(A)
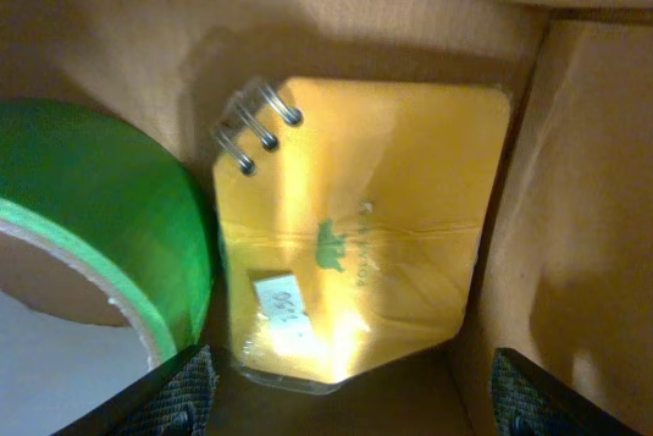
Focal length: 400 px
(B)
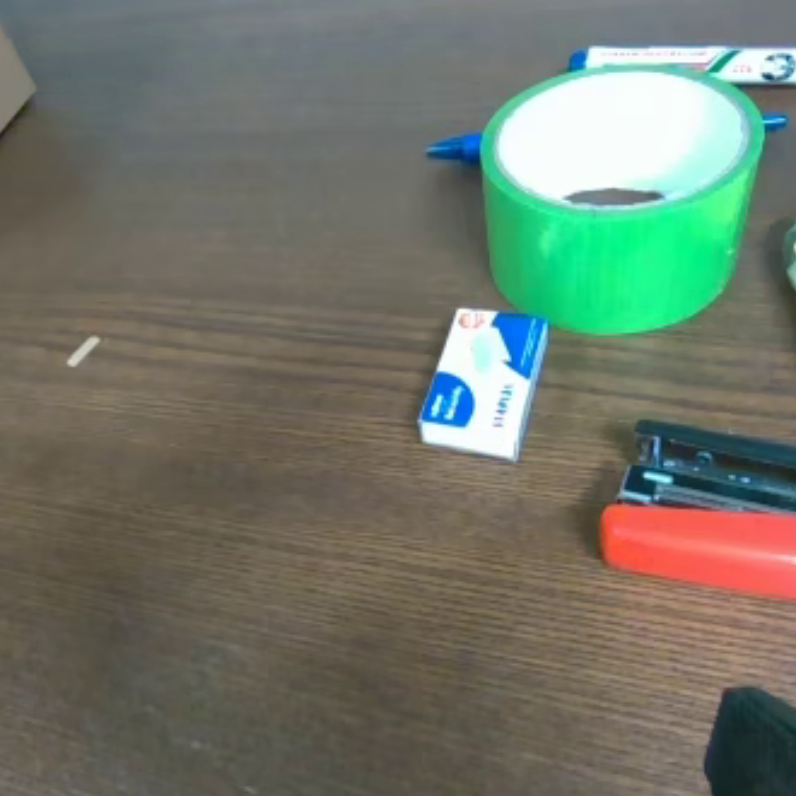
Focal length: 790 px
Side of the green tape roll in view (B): right.
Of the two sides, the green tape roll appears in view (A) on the left.
